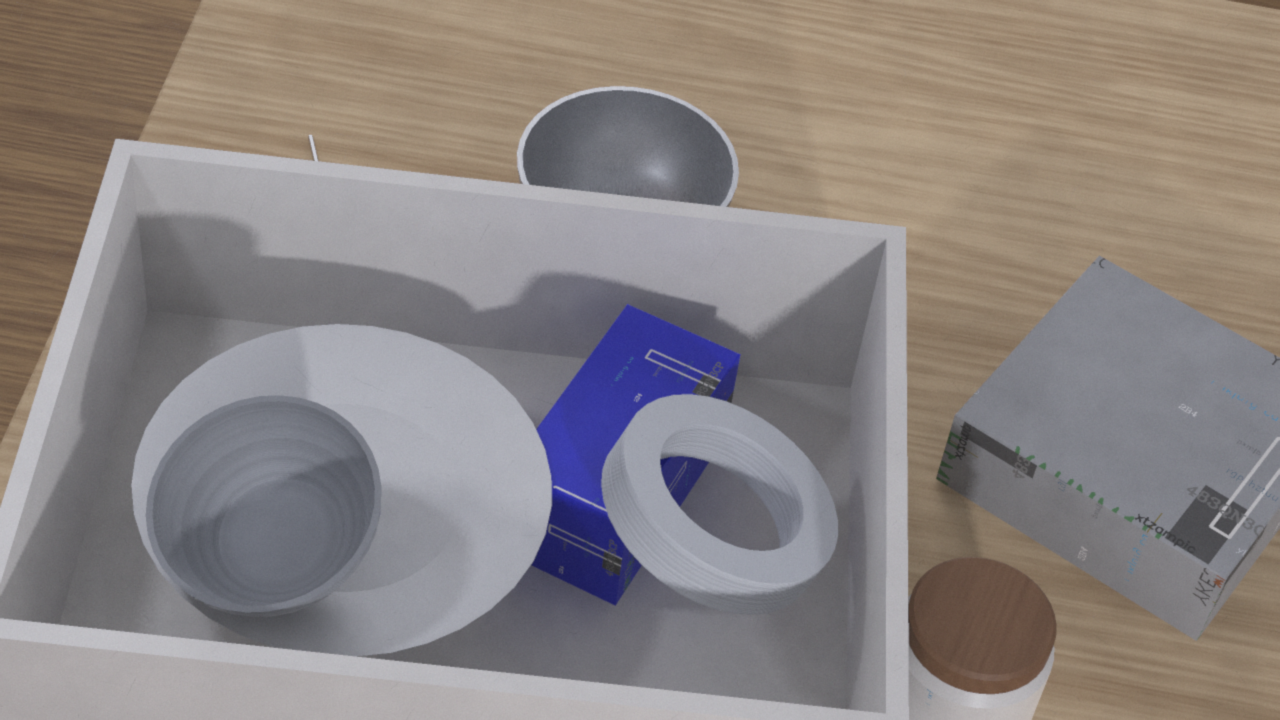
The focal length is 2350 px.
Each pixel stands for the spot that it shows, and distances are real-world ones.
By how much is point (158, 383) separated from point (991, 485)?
437 millimetres

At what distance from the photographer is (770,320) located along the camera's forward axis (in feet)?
4.049

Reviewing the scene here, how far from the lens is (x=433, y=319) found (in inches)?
49.29

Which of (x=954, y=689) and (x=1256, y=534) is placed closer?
(x=954, y=689)

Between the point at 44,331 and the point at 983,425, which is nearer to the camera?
the point at 983,425

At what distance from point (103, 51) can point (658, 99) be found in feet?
4.023

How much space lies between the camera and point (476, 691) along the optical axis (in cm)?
99.0

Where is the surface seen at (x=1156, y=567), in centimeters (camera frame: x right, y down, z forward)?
(25.7, 10.3, 117.0)

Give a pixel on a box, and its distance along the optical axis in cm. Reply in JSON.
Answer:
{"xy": [1130, 445], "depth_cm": 119.3}

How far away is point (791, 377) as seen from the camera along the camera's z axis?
1.267 meters

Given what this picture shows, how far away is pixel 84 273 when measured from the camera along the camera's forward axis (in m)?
1.120

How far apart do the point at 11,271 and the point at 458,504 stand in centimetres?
121.0

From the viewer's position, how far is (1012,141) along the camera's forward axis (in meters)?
1.413

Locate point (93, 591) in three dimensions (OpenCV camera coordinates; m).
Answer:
(-0.266, 0.112, 1.143)

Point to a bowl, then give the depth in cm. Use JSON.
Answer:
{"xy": [264, 505], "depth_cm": 108.3}

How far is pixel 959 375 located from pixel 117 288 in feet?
1.483

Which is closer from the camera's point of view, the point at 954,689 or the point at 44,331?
the point at 954,689

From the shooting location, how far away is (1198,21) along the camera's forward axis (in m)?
1.501

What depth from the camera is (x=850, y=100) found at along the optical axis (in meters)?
1.424
